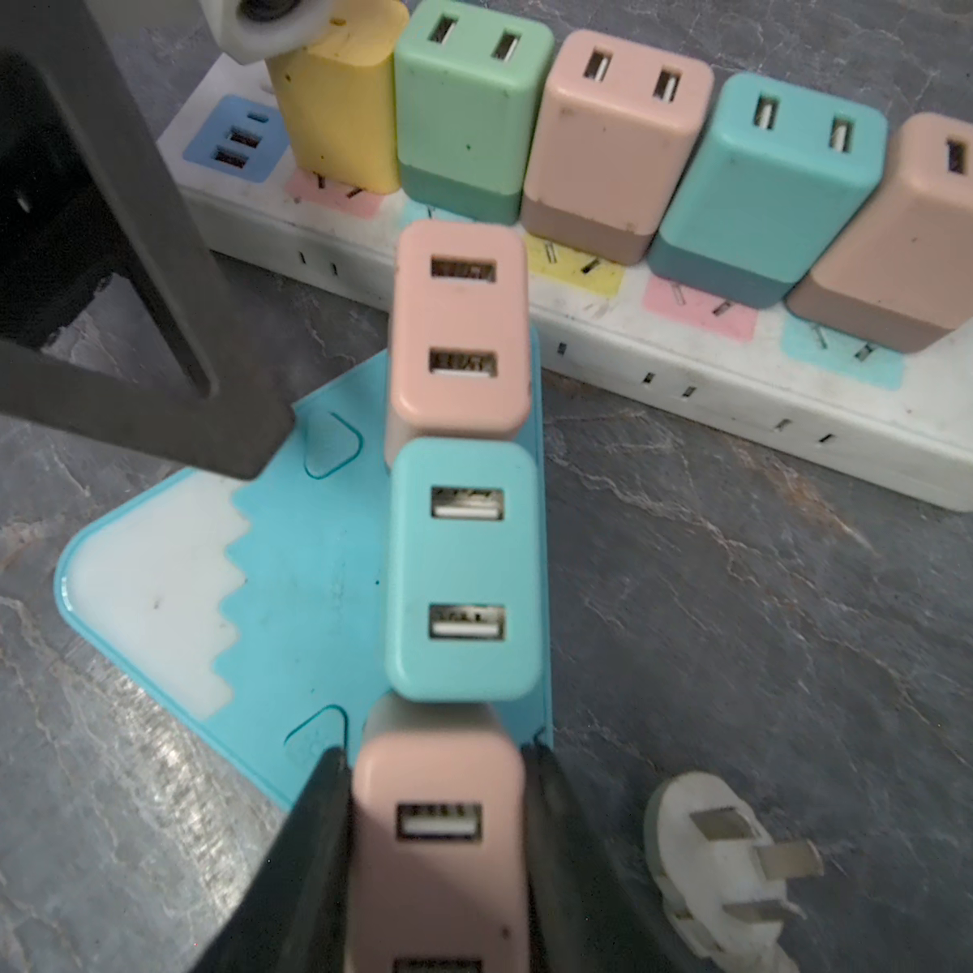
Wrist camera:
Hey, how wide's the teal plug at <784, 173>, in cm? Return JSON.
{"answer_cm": 4.1}

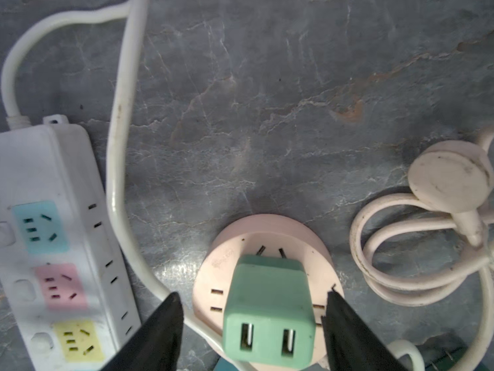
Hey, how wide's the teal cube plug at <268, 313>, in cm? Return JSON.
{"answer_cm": 3.9}

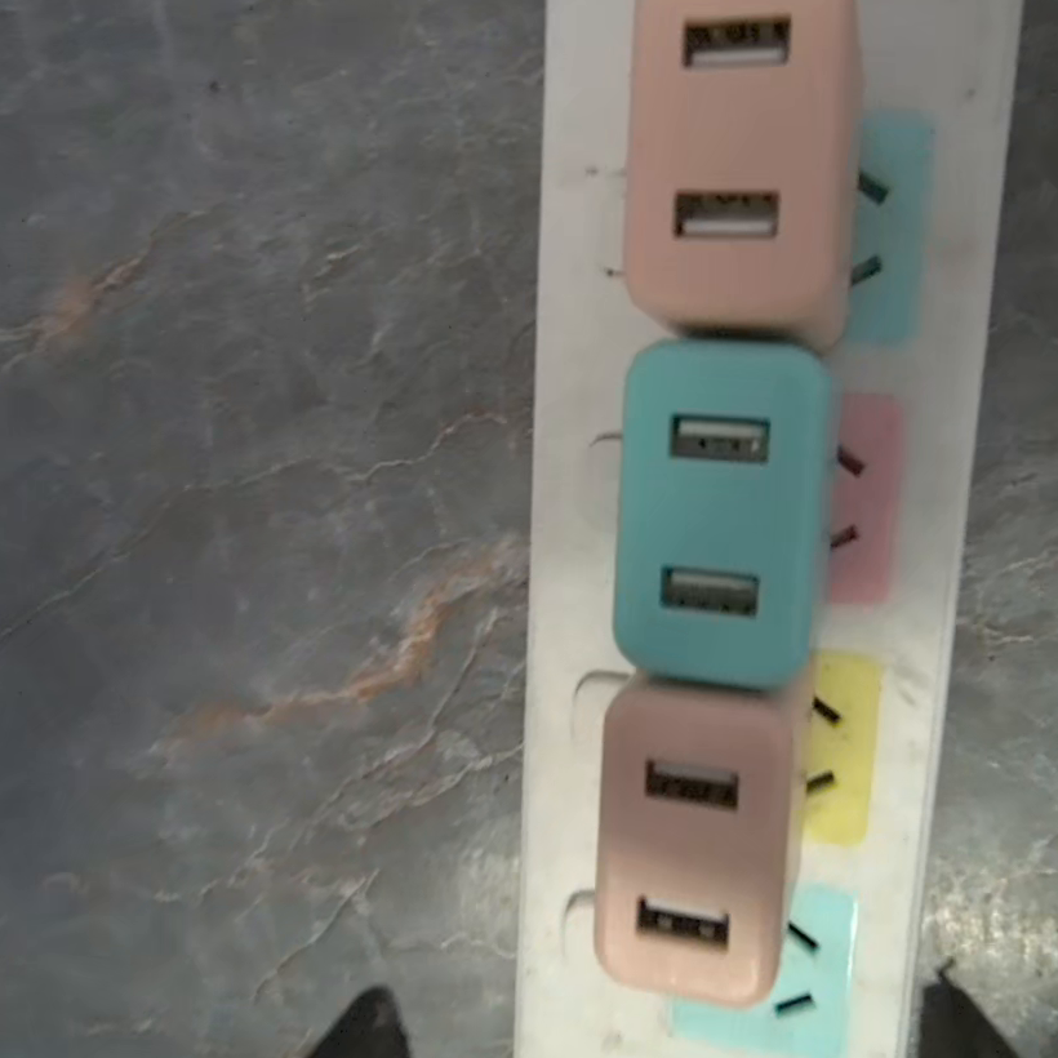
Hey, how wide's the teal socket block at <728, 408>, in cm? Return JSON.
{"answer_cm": 2.6}

